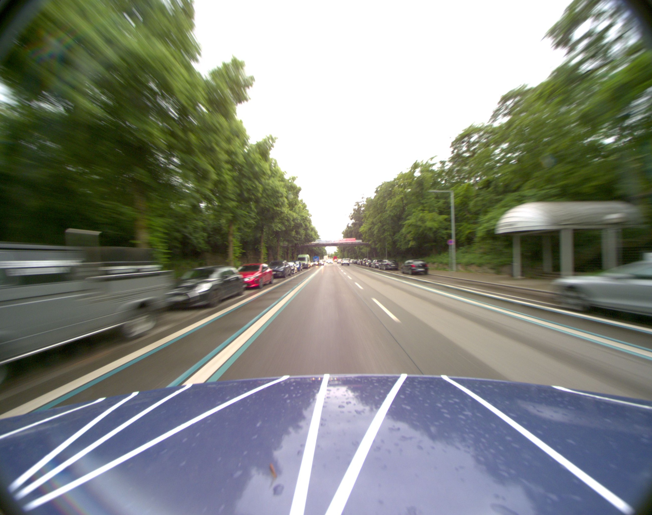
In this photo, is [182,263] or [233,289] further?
[182,263]

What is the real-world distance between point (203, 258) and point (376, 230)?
24034 mm

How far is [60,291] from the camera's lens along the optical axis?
346 centimetres

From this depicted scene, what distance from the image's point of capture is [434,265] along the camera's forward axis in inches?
1112

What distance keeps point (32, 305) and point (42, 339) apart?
0.50 m

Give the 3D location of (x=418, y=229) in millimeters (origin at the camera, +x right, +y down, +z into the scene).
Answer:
(12169, -4087, 30361)

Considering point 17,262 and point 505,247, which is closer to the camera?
point 17,262

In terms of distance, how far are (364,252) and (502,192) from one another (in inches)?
1862

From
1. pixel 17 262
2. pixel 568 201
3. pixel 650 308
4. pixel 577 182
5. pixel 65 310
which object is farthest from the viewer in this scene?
pixel 568 201

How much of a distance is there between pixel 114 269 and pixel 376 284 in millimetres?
12768

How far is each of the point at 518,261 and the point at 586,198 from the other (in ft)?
24.3

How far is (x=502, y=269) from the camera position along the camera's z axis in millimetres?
17913

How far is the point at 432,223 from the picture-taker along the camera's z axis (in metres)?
26.0

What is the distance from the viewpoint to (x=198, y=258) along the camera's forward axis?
922 inches

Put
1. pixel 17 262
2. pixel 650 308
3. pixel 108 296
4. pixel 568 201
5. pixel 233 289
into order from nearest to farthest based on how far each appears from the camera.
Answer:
pixel 17 262
pixel 108 296
pixel 650 308
pixel 233 289
pixel 568 201

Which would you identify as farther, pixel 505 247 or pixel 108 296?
pixel 505 247

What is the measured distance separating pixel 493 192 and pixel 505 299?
1916cm

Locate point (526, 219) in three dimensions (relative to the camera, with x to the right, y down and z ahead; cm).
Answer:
(1052, -213, 1208)

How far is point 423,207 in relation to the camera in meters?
29.4

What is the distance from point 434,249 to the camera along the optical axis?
31.2 meters

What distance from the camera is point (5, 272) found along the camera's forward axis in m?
2.96

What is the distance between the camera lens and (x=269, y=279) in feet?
48.1

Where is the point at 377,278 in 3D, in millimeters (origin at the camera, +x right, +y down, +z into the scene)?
(4090, 1530, 18774)
